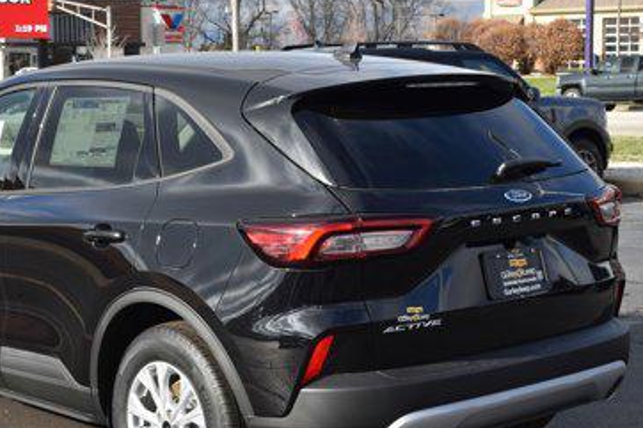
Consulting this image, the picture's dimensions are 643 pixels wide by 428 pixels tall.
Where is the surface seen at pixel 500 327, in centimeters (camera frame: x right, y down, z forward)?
(65, 41, 444)

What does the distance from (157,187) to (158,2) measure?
58362mm

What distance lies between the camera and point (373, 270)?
414cm

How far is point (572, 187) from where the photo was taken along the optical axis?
4.85 meters

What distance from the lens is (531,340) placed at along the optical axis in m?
4.58

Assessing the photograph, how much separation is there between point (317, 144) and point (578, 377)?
53.1 inches

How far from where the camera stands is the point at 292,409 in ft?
13.6

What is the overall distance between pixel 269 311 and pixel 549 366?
114 cm

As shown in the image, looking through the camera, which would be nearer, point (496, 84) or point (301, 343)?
point (301, 343)

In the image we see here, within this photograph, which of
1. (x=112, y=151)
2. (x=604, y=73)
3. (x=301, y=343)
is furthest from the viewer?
(x=604, y=73)

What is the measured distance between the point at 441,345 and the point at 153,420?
1.15m

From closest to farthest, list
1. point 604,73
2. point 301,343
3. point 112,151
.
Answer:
point 301,343 → point 112,151 → point 604,73

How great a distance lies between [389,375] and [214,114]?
122 centimetres

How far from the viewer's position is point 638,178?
15855mm

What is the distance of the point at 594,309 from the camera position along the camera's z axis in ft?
16.0

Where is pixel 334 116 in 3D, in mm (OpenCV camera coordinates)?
(49, -359, 4501)

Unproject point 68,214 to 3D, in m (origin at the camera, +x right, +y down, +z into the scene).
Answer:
(-1.03, 0.00, 4.95)

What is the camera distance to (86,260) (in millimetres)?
4821

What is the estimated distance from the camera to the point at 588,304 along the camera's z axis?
483cm

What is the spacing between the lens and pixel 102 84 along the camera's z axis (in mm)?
5151

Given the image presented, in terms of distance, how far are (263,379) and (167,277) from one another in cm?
55

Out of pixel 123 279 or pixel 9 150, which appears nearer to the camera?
pixel 123 279

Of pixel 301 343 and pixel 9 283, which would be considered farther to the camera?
pixel 9 283
